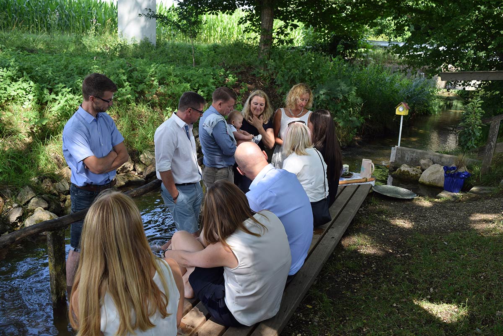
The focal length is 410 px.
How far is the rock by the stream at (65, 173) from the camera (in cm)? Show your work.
Opposite edges: (67, 166), (67, 181)
True span ≈ 24.7 cm
Apparent span = 181 - 166 = 15 px
Depth = focal length * true span / apparent span = 410 * 24.7 / 15 = 675.1 cm
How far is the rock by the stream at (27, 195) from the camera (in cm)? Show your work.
Opposite edges: (16, 201), (32, 189)
True span ≈ 30.2 cm
Apparent span = sqrt((32 - 16)^2 + (201 - 189)^2) = 20 px
Depth = focal length * true span / apparent span = 410 * 30.2 / 20 = 619.1 cm
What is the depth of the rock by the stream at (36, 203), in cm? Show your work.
Opposite edges: (27, 205), (48, 204)
True span ≈ 31.7 cm
Apparent span = sqrt((48 - 27)^2 + (205 - 204)^2) = 21 px
Depth = focal length * true span / apparent span = 410 * 31.7 / 21 = 618.9 cm
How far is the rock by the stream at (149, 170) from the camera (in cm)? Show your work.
Opposite edges: (142, 175), (155, 167)
True span ≈ 29.6 cm
Apparent span = sqrt((155 - 142)^2 + (175 - 167)^2) = 15 px
Depth = focal length * true span / apparent span = 410 * 29.6 / 15 = 809.1 cm
